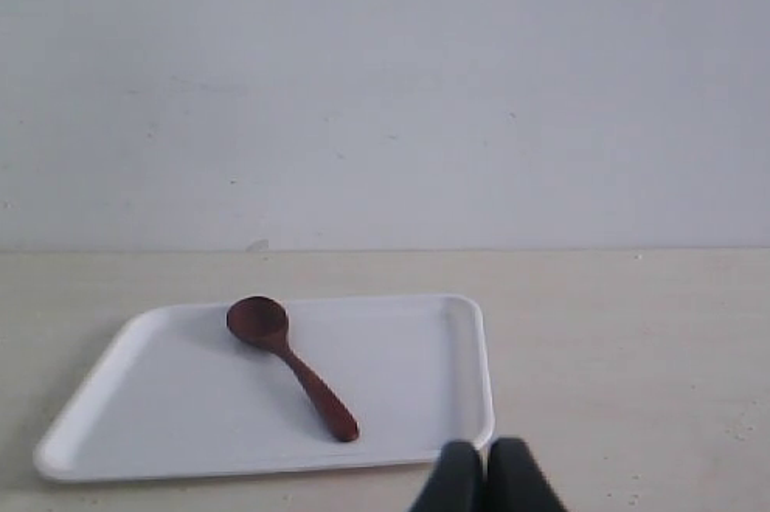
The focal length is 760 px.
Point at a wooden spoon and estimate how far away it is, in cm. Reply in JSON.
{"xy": [255, 318], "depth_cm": 56.7}
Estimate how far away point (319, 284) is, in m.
0.639
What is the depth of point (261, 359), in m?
0.536
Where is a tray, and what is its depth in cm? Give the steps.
Position in the image: (179, 401)
Edges: (73, 397), (488, 375)
Size in the image = sqrt((488 - 73)**2 + (397 - 375)**2) = 416 px
Real size ~ 26.0 cm
Distance = focal length * real size / size in the image = 760 * 26.0 / 416 = 47.5 cm
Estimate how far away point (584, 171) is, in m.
0.663
